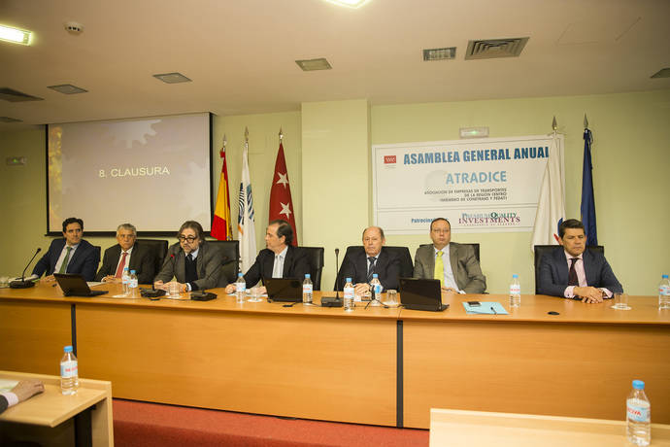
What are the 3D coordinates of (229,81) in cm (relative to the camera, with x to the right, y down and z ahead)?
(-106, -143, 406)

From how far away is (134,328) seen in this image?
2715mm

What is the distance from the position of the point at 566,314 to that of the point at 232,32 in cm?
295

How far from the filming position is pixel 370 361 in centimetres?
234

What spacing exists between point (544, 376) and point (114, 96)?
15.9ft

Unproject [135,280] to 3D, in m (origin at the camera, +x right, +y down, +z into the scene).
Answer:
(-1.52, 0.43, 3.06)

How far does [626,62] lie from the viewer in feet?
11.9

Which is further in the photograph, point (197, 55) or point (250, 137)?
point (250, 137)

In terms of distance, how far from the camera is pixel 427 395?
228 cm

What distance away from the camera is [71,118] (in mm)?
5355

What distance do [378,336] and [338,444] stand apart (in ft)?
2.01

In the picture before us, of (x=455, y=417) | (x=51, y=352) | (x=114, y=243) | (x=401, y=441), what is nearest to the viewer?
(x=455, y=417)

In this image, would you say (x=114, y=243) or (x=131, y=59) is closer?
(x=131, y=59)

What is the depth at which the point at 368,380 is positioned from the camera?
2.33m

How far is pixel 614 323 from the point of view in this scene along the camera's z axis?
2.10 metres

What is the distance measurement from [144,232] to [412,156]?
3.69m

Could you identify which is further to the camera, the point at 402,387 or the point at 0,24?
the point at 0,24

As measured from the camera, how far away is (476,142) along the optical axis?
472 cm

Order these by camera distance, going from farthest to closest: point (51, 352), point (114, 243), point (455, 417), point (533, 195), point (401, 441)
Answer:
point (114, 243)
point (533, 195)
point (51, 352)
point (401, 441)
point (455, 417)

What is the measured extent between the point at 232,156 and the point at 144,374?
328 cm

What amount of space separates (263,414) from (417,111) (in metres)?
3.75

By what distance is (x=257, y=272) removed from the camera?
3.62 meters

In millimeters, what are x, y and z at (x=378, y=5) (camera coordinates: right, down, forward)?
(286, -1444, 2668)
